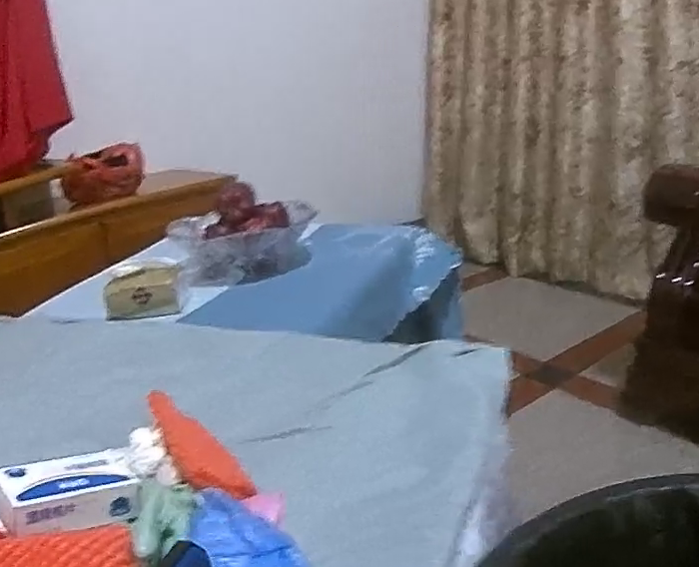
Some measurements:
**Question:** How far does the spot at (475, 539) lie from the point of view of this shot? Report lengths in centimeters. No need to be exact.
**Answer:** 38 cm.

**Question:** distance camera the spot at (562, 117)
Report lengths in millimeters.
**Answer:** 2270 mm.

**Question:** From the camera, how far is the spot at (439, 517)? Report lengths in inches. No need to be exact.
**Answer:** 15 in.

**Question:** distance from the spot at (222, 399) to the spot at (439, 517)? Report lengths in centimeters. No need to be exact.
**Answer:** 30 cm.

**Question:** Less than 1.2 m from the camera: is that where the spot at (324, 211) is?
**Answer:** No.

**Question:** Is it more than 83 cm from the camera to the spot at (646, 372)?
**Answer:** Yes.

